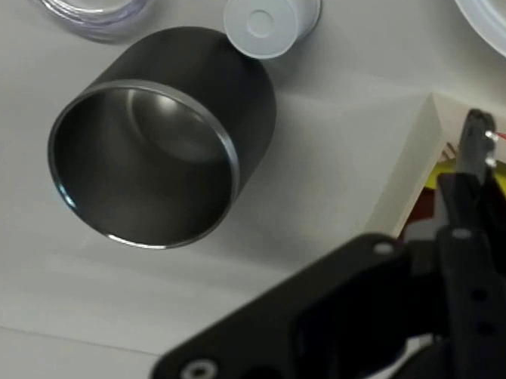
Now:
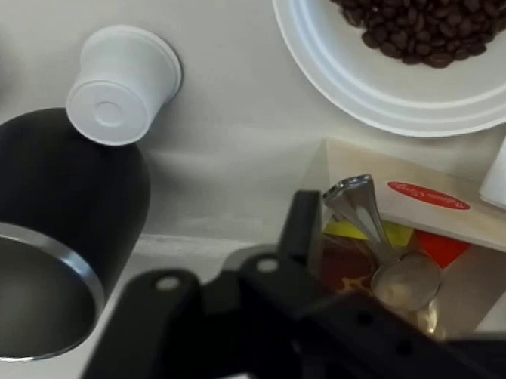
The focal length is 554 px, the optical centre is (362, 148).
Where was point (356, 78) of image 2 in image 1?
[497, 13]
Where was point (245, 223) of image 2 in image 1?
[350, 181]
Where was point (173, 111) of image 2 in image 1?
[305, 49]
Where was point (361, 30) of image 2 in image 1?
out of view
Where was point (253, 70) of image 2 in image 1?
[386, 15]
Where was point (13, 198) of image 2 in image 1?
[176, 74]
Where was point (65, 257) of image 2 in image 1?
[221, 135]
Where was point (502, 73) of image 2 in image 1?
out of view
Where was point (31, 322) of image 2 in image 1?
[158, 217]
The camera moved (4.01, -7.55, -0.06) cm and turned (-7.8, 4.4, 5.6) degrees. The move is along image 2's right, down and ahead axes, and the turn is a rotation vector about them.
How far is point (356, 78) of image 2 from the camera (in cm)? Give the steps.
In image 1: (497, 13)
Lens distortion: small
Corrected for the turn = (497, 13) rotated by (7.8, -4.4, -5.6) degrees = (440, -78)
Parallax in y = -78 − 78 = -156 px
Pixels from centre = -78 − 148 = -226 px
Depth = (focal length × move down − pixels from centre × move ahead) / parallax = (554 × (-7.55) − (-226) × (-0.06)) / (-156) = (-4182.7 − 13.56) / (-156) = -4196.26 / (-156) = 26.9 cm
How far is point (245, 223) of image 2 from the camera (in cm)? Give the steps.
In image 1: (350, 181)
Lens distortion: small
Corrected for the turn = (350, 181) rotated by (7.8, -4.4, -5.6) degrees = (307, 109)
Parallax in y = 109 − 223 = -114 px
Pixels from centre = 109 − 148 = -39 px
Depth = (focal length × move down − pixels from centre × move ahead) / parallax = (554 × (-7.55) − (-39) × (-0.06)) / (-114) = (-4182.7 − 2.34) / (-114) = -4185.04 / (-114) = 36.7 cm
